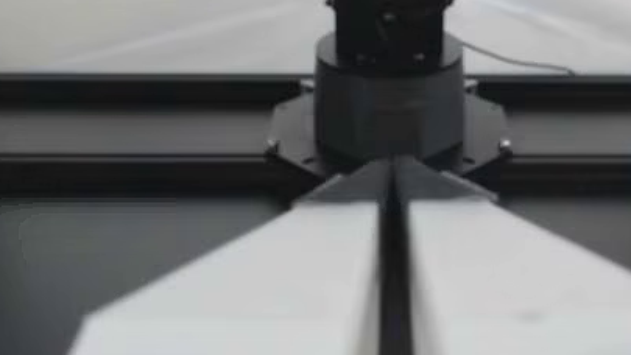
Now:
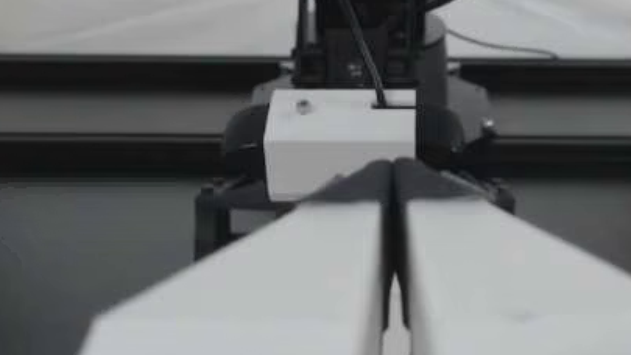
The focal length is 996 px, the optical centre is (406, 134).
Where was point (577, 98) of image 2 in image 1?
[592, 115]
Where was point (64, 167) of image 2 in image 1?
[90, 187]
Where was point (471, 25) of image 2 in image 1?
[489, 41]
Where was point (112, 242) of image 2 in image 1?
[138, 262]
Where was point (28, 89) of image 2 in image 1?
[54, 108]
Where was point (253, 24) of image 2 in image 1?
[273, 41]
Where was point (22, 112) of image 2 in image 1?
[49, 132]
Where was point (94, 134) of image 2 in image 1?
[119, 155]
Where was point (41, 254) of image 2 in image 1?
[69, 275]
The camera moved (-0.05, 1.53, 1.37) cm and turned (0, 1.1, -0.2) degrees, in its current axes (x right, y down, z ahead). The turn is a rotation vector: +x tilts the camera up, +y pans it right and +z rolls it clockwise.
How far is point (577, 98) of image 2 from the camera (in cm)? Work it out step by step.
In image 1: (592, 115)
Lens distortion: small
With the camera's turn undone = (592, 115) rotated by (0, -1.1, 0.2) degrees = (572, 116)
Disparity in y = 116 - 98 = 18 px
Pixels from centre = 116 - 134 = -18 px
Depth = (focal length * move down - pixels from centre * move ahead) / disparity = (996 * 1.53 - (-18) * 1.37) / 18 = (1523.88 - (-24.66)) / 18 = 1548.54 / 18 = 86.0 cm
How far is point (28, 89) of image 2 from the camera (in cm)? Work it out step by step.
In image 1: (54, 108)
Lens distortion: small
With the camera's turn undone = (54, 108) rotated by (0, -1.1, 0.2) degrees = (32, 107)
Disparity in y = 107 - 89 = 18 px
Pixels from centre = 107 - 134 = -27 px
Depth = (focal length * move down - pixels from centre * move ahead) / disparity = (996 * 1.53 - (-27) * 1.37) / 18 = (1523.88 - (-36.99)) / 18 = 1560.87 / 18 = 86.7 cm
